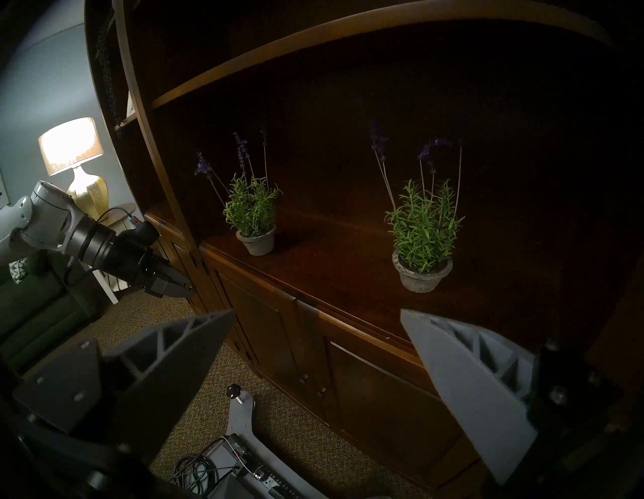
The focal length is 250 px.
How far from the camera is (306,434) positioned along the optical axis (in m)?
0.891

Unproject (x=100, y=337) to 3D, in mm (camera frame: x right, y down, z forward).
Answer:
(-1503, 625, 1433)

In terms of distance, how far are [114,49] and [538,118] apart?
1.129 meters

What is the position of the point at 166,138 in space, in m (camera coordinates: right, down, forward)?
(-0.390, -0.281, 0.580)

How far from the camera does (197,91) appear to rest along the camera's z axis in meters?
0.432

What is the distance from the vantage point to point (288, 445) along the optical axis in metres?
0.861

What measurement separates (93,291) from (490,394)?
2.457m

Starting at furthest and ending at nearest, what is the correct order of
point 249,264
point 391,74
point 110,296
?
point 110,296 > point 249,264 > point 391,74

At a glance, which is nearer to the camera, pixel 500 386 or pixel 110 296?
pixel 500 386

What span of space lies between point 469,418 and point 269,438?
111.4cm

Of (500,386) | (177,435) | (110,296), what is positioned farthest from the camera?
(110,296)

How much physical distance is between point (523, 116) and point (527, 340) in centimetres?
35.2

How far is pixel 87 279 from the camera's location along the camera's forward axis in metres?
1.605

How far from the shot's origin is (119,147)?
0.912 meters

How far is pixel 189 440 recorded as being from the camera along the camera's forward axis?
2.910ft

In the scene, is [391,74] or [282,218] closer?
[391,74]

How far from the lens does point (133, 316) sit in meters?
1.592

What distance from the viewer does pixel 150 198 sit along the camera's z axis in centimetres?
109.4

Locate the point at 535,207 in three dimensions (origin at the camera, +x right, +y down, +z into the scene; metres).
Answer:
(0.393, -0.071, 0.384)

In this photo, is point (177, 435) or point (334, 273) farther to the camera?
point (177, 435)

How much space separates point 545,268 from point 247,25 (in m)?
0.905

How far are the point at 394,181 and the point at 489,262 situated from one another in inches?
10.50

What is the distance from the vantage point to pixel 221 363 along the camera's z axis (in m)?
1.214
